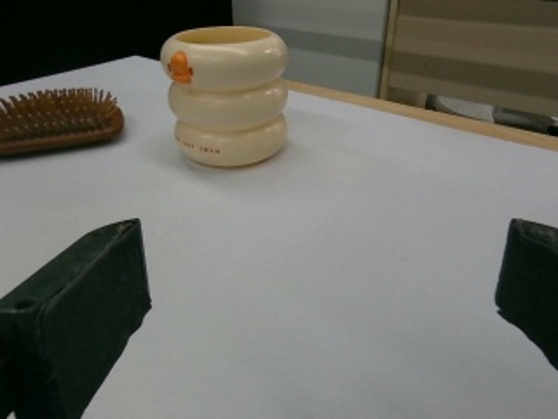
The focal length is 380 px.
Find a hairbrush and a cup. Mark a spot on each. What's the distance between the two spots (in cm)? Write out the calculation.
Hairbrush: pixel (49, 119), depth ≈ 35.6 cm
Cup: pixel (225, 96), depth ≈ 29.1 cm
Difference across the image ≈ 17.7 cm
Depth difference = 35.6 − 29.1 = 6.5 cm
Distance = √(difference across the image² + depth difference²) = √(17.7² + 6.5²) = 18.9 cm
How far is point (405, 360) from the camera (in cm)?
17.4
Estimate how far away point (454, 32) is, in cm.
126.4
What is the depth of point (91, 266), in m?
0.067
